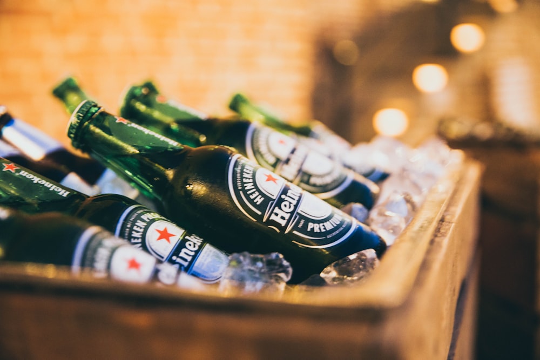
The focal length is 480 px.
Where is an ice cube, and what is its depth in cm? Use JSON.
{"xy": [255, 273], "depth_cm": 24.2}
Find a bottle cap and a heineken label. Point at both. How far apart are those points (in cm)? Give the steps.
Bottle cap: at (81, 120), depth ~ 31.2 cm
Heineken label: at (285, 206), depth ~ 28.0 cm
Difference in the image plane ~ 14.1 cm
Depth difference = 31.2 - 28.0 = 3.2 cm
Distance = sqrt(difference in the image plane**2 + depth difference**2) = sqrt(14.1**2 + 3.2**2) = 14.5 cm
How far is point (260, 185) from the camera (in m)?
0.28
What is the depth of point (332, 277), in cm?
26.1
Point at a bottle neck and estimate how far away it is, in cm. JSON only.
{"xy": [127, 148], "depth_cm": 31.9}
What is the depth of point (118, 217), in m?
0.27
